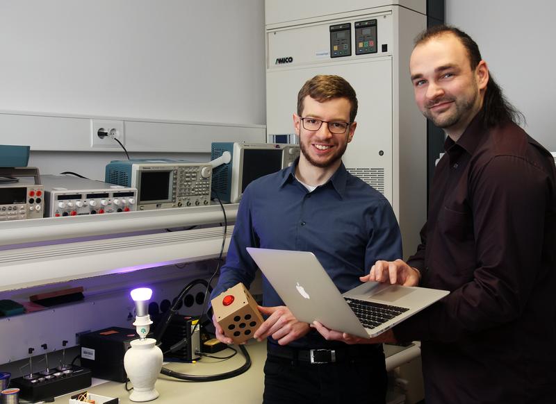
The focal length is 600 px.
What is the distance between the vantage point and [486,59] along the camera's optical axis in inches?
118

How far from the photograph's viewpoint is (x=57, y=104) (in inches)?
90.8

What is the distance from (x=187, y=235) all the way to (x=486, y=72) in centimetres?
111

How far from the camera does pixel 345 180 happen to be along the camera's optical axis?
1744mm

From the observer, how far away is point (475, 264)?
1.32 m

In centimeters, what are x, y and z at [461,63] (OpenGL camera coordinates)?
(42, 31, -137)

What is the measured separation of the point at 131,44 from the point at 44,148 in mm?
635

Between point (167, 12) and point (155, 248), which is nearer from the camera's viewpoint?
point (155, 248)

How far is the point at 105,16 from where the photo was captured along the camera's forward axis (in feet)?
8.04

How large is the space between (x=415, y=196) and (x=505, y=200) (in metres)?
1.68

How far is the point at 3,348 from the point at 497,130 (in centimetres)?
157

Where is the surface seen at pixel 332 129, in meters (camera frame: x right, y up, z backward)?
(0.15, 0.20, -1.70)

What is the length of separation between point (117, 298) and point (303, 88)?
3.52ft

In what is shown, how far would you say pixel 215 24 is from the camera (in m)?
2.93

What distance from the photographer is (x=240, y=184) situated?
2381 millimetres

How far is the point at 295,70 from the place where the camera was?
2.91m

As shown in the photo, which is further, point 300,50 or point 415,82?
point 300,50

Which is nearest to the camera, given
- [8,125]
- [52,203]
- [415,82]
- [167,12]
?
[415,82]

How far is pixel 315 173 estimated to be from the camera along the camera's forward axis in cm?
175

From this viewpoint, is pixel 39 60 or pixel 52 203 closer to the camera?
pixel 52 203

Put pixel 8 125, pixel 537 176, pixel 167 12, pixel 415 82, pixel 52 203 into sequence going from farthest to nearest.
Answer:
pixel 167 12 → pixel 8 125 → pixel 52 203 → pixel 415 82 → pixel 537 176

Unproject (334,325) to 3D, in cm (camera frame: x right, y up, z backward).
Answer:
(12, -26, -128)

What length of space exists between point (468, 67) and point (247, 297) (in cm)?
78
